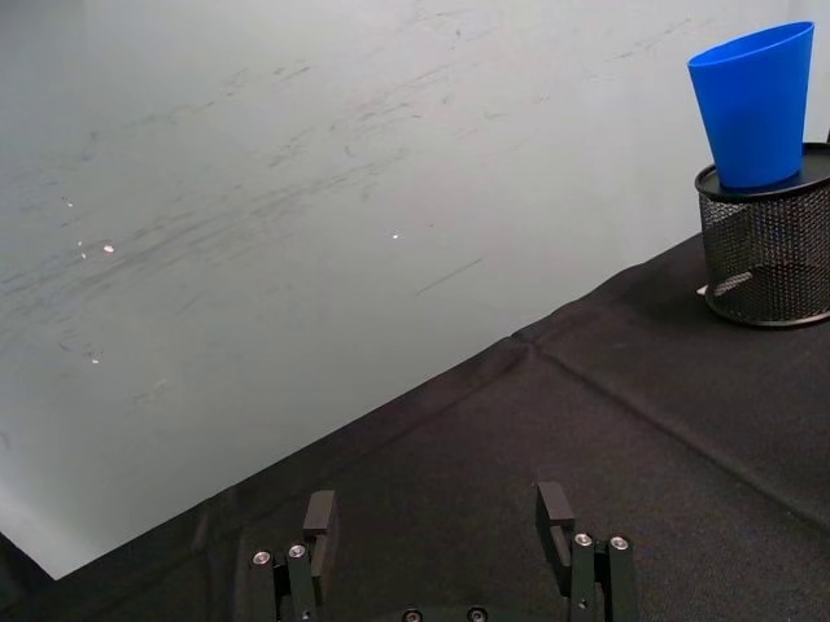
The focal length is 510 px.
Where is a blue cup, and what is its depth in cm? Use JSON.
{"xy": [750, 80], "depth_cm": 28.5}
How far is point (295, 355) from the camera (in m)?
0.704
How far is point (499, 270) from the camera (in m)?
0.776
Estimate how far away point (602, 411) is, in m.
0.332
